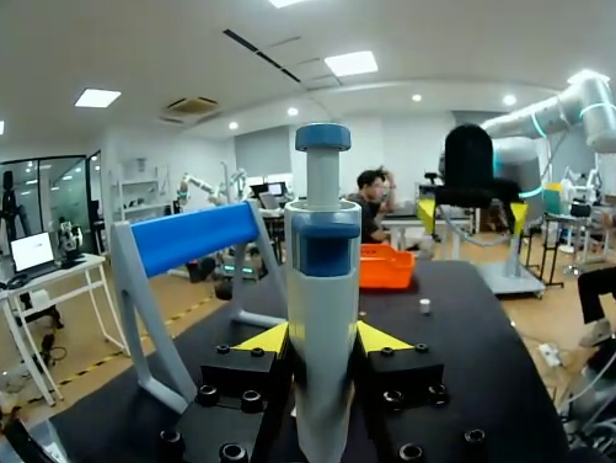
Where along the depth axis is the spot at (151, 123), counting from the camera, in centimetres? 410 centimetres
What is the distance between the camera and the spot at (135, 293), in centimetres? 24 centimetres
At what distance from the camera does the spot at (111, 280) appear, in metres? 3.07 metres
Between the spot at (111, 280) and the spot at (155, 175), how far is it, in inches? 91 inches
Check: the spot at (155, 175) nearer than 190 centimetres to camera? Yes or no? no
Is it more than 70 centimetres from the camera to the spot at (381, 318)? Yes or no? no
